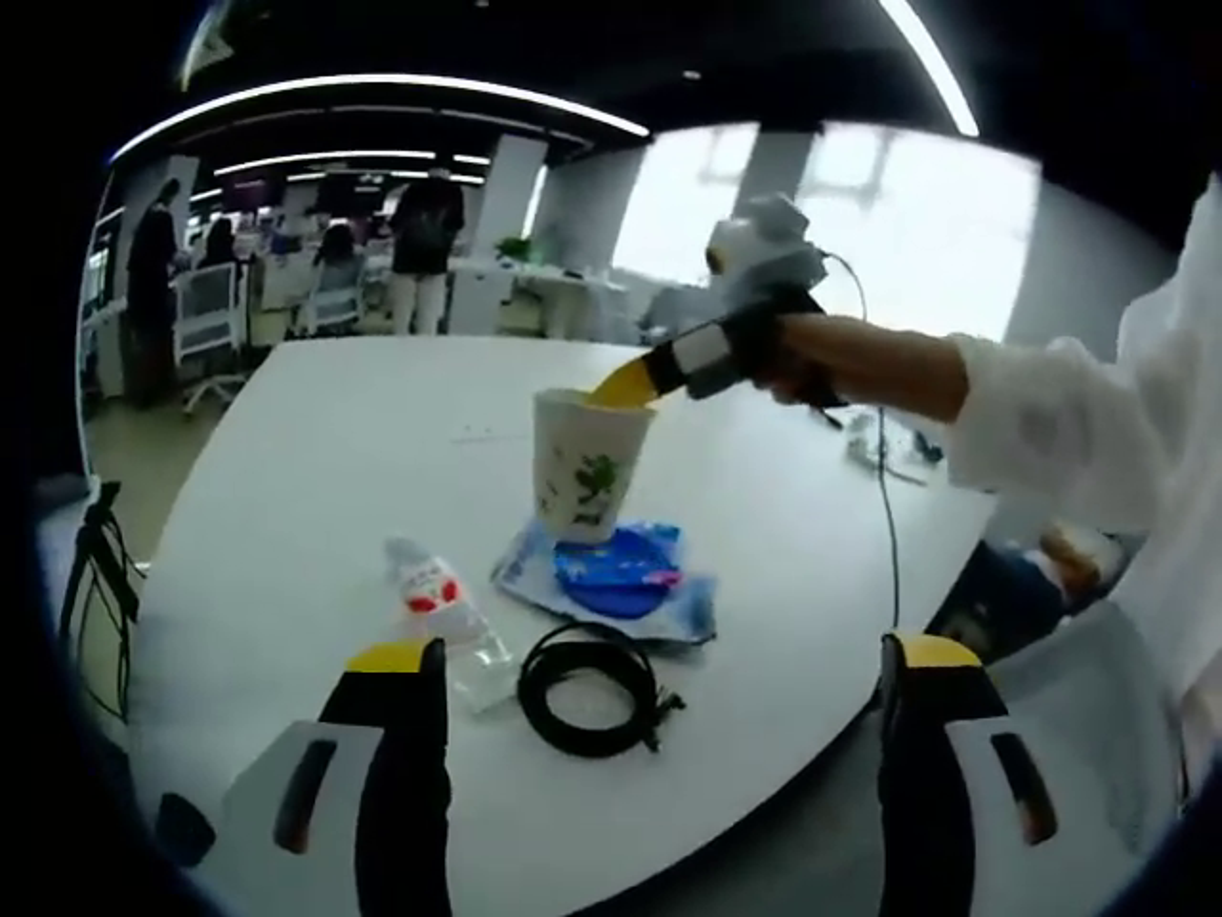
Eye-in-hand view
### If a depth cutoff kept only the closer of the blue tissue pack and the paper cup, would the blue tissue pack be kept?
No

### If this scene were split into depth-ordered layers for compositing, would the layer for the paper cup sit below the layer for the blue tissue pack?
No

